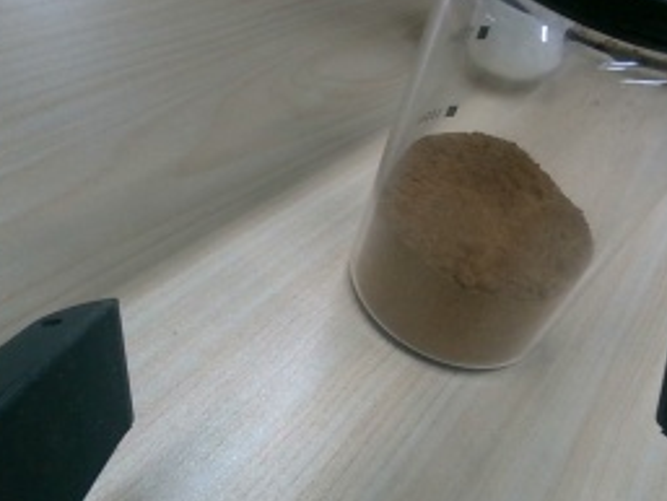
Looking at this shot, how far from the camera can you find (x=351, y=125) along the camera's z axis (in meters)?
0.194

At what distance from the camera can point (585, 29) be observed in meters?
0.080

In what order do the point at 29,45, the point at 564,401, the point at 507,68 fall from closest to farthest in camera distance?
the point at 507,68 < the point at 564,401 < the point at 29,45

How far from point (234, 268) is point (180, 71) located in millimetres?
95

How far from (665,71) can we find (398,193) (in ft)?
0.164

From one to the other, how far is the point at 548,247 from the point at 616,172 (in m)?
0.017

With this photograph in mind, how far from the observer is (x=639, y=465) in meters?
0.118

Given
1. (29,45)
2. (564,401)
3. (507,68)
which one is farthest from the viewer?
(29,45)

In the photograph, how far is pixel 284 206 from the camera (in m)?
0.157

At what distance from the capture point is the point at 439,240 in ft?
0.355

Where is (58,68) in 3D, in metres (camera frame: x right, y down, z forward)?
(-0.089, -0.058, 0.185)

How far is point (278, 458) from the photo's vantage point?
0.104 metres

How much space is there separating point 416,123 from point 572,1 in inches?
1.34

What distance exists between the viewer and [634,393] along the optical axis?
0.438ft

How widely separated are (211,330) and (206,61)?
12.3 centimetres

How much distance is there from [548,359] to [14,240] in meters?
0.130

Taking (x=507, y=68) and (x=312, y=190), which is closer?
(x=507, y=68)

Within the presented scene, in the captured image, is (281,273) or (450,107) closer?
(450,107)

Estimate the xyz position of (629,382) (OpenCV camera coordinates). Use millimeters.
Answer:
(73, 33, 135)

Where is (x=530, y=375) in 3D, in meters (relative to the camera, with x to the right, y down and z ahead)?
(0.047, 0.029, 0.131)

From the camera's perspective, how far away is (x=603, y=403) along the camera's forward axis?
12.9 cm

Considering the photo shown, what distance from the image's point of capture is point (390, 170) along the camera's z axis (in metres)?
0.116
